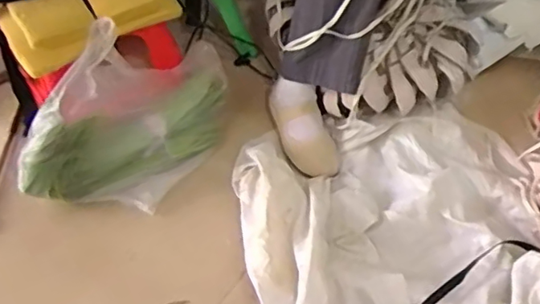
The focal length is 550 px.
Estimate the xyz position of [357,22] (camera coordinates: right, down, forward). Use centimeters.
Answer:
(15.8, -23.1, 98.7)

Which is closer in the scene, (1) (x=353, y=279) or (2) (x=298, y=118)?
(1) (x=353, y=279)

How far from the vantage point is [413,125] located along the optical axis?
1.08 m

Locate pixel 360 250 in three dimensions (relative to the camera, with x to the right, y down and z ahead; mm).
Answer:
(157, 171, 954)

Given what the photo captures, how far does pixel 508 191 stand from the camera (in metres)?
0.99

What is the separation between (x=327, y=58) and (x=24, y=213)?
63.3 cm

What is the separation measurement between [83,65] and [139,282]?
388mm

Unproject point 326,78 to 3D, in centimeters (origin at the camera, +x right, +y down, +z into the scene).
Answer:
(10.5, -13.6, 101.8)

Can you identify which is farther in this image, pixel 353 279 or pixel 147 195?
pixel 147 195

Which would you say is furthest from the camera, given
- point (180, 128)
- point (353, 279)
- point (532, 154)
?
point (180, 128)

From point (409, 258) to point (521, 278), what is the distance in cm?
17.5

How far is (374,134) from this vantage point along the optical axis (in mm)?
1079

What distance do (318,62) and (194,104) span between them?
0.859 feet

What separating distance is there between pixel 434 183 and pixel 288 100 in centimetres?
32.6

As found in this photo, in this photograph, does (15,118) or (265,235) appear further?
(15,118)

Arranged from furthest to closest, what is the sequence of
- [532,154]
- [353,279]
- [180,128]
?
1. [180,128]
2. [532,154]
3. [353,279]

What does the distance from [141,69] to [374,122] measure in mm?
461

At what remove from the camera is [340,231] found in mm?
959

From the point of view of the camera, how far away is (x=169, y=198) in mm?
1043

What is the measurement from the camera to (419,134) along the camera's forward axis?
1.07 m

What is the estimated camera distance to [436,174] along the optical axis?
987 millimetres

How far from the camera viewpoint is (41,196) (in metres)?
1.02

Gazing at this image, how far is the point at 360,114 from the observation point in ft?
3.61
